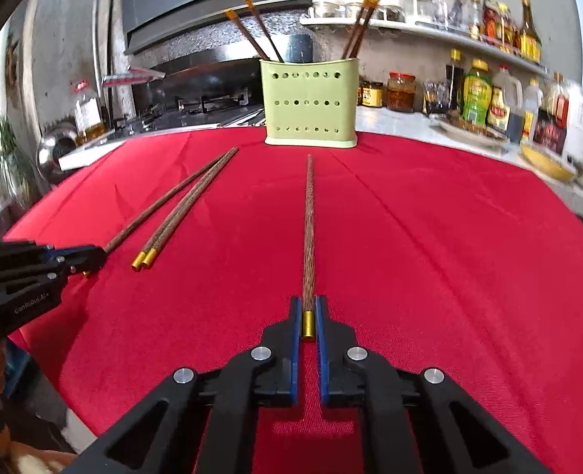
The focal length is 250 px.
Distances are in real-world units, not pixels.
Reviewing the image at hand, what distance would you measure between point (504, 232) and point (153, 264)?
1.015 feet

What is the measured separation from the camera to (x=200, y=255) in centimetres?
17.5

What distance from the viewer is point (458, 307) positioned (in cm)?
12.3

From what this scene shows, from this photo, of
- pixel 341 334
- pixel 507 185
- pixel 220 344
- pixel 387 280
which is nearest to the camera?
pixel 341 334

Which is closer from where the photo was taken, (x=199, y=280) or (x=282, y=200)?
(x=199, y=280)

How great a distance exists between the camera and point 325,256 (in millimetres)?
167

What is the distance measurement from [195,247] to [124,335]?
8.7 centimetres

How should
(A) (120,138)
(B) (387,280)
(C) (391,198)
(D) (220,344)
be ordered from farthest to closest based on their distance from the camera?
(A) (120,138)
(C) (391,198)
(B) (387,280)
(D) (220,344)

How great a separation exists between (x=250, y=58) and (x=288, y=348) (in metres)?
0.69

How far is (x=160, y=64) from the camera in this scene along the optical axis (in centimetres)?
81.7

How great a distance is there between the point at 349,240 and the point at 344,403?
130 millimetres

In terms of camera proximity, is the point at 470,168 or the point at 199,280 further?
the point at 470,168

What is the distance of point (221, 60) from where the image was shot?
76.6 centimetres

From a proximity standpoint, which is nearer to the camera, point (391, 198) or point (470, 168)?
point (391, 198)

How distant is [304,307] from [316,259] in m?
0.04

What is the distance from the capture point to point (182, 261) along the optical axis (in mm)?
172

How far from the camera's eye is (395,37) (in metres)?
0.56

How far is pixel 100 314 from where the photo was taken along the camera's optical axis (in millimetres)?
132

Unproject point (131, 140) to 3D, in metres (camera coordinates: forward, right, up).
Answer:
(0.548, -0.444, 0.264)

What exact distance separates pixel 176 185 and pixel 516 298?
0.35 meters

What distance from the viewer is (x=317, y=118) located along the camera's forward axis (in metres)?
0.33

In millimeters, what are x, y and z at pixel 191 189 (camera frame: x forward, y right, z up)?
(249, -107, 51)

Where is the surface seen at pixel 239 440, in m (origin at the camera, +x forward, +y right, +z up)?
(0.043, -0.013, -0.047)
